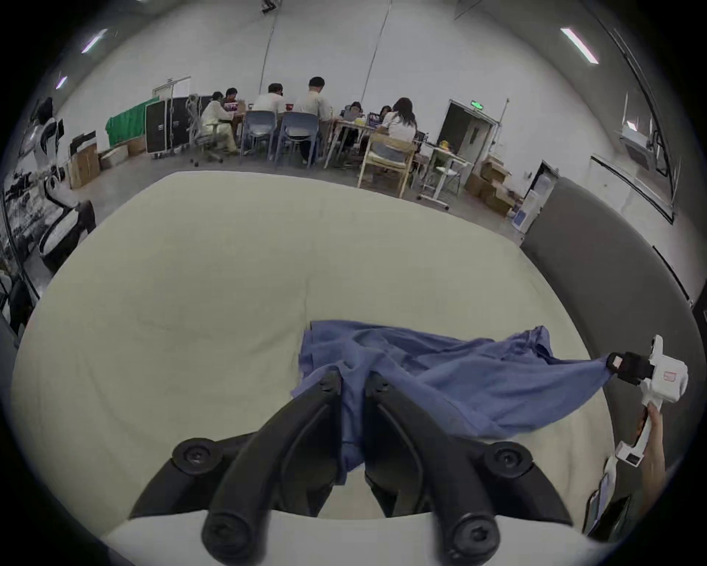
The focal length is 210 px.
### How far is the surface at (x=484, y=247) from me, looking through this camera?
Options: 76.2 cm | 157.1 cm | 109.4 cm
76.2 cm

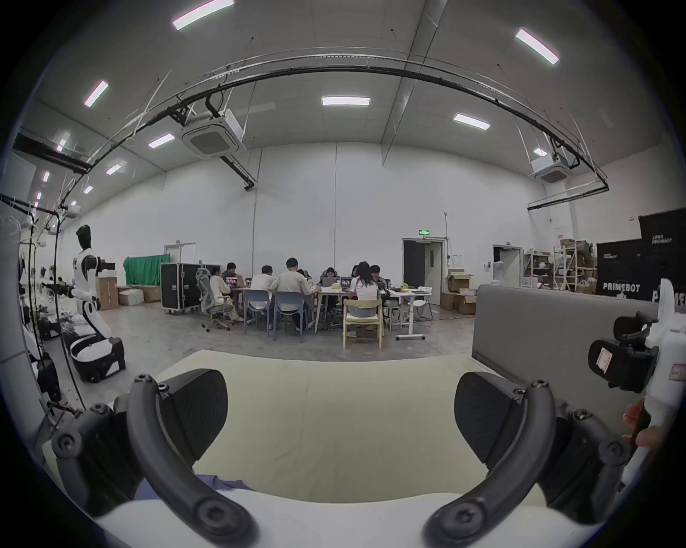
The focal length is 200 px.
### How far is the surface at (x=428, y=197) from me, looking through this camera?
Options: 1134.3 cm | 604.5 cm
604.5 cm

